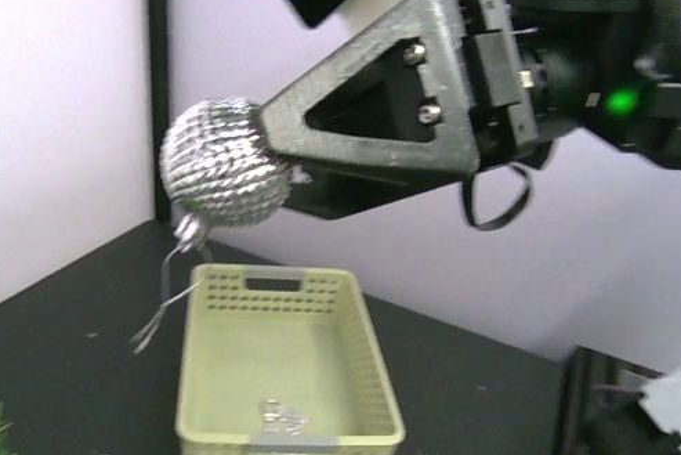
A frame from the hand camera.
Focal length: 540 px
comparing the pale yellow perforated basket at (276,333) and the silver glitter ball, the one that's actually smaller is the silver glitter ball.
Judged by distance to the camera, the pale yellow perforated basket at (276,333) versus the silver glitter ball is farther.
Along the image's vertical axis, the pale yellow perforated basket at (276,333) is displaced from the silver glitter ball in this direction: down.
